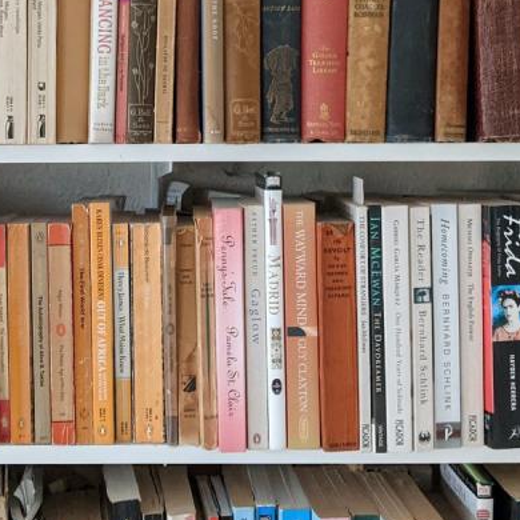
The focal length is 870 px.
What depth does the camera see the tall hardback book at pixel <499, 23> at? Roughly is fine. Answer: 27 inches
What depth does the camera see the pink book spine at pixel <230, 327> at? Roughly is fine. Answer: 28 inches
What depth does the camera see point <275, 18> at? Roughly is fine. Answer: 28 inches
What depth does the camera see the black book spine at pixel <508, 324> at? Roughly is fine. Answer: 28 inches
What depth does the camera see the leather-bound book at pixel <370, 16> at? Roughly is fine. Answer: 28 inches
